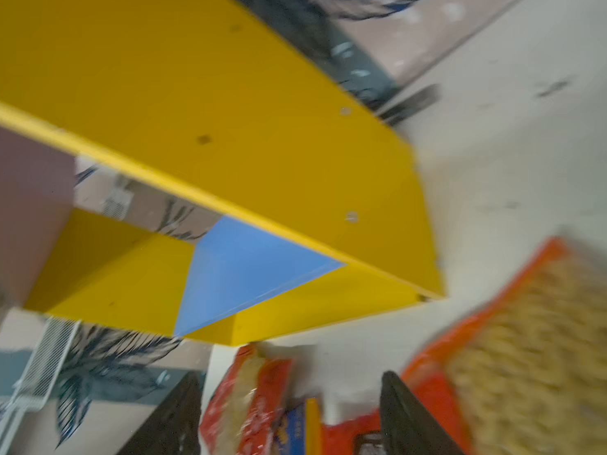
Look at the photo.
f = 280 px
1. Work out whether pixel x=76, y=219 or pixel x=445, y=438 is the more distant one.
Pixel x=76, y=219.
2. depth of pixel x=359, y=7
Roughly 40.8 centimeters.
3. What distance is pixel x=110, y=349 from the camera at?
Roughly 65.9 centimeters.
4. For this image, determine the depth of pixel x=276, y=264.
Roughly 30.5 centimeters.
